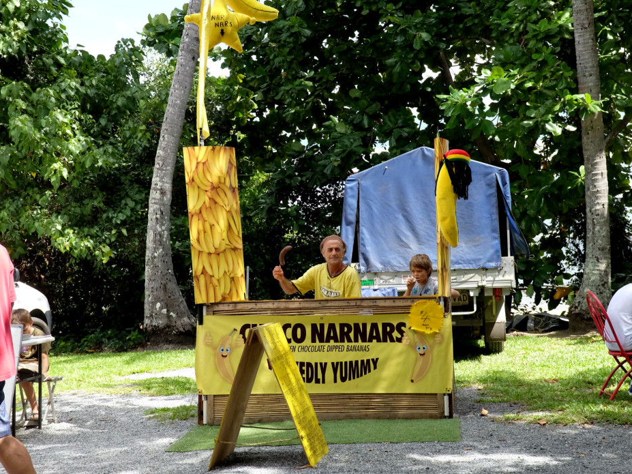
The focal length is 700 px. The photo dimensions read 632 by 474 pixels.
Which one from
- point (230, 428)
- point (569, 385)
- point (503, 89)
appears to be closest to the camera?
point (230, 428)

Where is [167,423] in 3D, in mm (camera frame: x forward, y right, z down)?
(6500, -1379, 1734)

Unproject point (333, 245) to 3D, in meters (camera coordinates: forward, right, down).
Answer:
(6.80, 0.17, 0.09)

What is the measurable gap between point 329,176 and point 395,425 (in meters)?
8.44

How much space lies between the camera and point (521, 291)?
14.0 m

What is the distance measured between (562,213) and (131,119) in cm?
935

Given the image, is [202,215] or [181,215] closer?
[202,215]

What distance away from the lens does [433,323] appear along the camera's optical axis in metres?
6.02

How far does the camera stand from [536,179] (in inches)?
512

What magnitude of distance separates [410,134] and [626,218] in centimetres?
538

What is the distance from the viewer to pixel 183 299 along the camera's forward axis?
45.3 feet

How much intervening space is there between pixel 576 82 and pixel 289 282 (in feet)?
29.0

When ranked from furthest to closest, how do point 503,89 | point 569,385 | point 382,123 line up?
point 382,123 > point 503,89 > point 569,385

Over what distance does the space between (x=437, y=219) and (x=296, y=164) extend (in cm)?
908

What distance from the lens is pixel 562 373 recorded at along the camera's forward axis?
8.34 m

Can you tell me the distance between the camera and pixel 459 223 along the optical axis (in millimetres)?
10660

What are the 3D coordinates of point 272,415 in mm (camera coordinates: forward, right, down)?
(6108, -381, 1559)

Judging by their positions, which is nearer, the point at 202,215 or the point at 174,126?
the point at 202,215

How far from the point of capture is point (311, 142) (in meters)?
15.0

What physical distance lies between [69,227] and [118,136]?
2.46 m

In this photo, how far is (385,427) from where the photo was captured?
5782 millimetres

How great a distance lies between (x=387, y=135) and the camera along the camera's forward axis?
13.7 m

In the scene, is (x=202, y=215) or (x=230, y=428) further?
(x=202, y=215)
